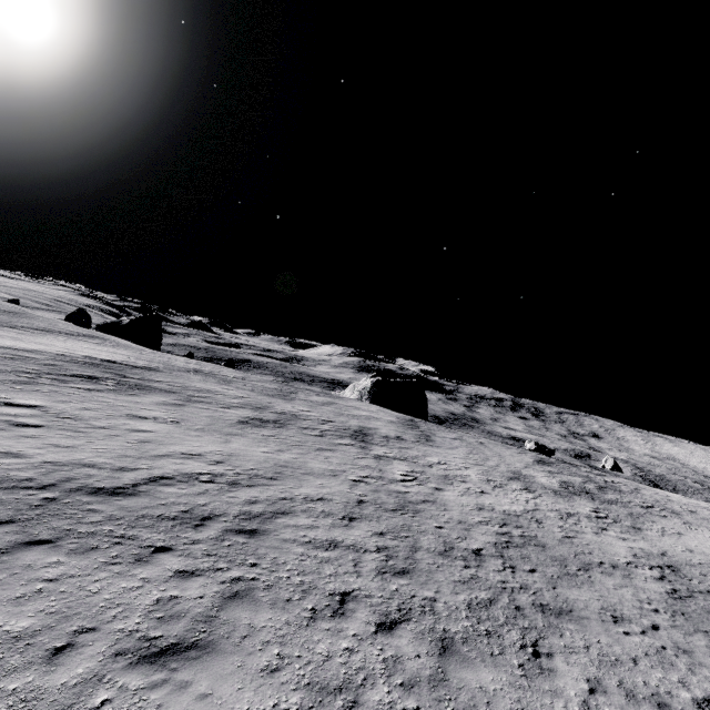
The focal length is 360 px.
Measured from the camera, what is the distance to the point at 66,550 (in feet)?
22.9

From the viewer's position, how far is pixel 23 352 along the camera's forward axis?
1050 inches

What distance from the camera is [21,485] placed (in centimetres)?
895

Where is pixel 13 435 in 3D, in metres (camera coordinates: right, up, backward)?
(-11.49, -2.71, -11.96)

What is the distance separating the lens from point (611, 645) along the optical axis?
26.9ft

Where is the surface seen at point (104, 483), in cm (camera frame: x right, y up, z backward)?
(-713, -365, -1012)

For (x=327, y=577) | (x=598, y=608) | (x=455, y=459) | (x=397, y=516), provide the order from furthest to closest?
1. (x=455, y=459)
2. (x=397, y=516)
3. (x=598, y=608)
4. (x=327, y=577)

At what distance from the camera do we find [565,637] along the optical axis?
8.07 metres

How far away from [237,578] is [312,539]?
2712 mm

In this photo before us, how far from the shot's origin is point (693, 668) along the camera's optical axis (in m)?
8.08

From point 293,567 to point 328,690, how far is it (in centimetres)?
310

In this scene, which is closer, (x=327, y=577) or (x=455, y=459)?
(x=327, y=577)

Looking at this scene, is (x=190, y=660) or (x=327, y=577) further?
(x=327, y=577)

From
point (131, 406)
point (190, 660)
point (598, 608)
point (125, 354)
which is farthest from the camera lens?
point (125, 354)

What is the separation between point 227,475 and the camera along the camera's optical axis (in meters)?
12.9

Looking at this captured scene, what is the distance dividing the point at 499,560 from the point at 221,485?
30.7 feet

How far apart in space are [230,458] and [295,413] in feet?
49.1

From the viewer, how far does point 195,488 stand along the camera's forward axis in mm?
11172

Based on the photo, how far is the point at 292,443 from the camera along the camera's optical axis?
790 inches

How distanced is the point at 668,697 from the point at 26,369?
30.5 m

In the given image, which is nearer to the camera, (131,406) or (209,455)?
(209,455)

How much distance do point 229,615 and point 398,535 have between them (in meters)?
6.30

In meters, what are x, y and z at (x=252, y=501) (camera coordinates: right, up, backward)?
(-3.24, -4.64, -11.20)
